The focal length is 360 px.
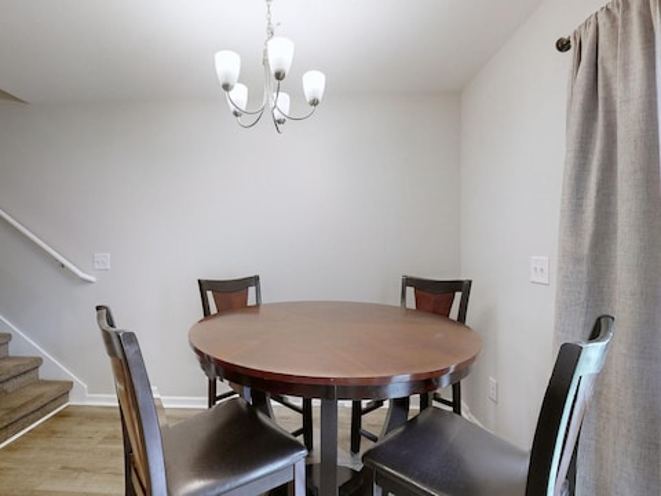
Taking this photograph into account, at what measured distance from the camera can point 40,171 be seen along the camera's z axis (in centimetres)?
260

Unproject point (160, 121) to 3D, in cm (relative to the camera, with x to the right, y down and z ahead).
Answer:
(-130, -96, 263)

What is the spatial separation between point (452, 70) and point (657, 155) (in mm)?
1488

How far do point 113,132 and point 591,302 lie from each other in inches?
121

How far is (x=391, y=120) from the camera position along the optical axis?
2701mm

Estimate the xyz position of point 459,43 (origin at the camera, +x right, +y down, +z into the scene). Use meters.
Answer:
(0.70, -1.14, 2.08)

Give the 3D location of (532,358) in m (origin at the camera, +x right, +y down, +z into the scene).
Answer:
(0.99, 0.55, 1.90)

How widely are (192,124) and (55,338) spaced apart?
1.97 metres

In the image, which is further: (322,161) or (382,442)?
(322,161)

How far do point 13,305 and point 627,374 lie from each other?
3.69 metres

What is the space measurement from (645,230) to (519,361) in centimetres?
102

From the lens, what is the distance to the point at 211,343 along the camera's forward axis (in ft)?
4.37

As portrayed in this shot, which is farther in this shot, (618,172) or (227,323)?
(227,323)

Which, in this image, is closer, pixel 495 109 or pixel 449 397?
pixel 495 109

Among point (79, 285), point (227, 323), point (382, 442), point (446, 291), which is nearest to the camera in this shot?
point (382, 442)

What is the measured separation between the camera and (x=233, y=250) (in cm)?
267

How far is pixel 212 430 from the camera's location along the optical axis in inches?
48.0

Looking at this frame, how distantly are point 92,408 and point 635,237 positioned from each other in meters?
3.30

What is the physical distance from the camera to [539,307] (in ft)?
6.05

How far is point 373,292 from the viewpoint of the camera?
8.96 ft

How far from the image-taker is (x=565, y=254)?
1.46 meters

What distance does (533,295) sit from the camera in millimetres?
1887

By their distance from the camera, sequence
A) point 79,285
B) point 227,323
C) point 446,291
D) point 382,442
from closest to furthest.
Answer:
point 382,442 < point 227,323 < point 446,291 < point 79,285
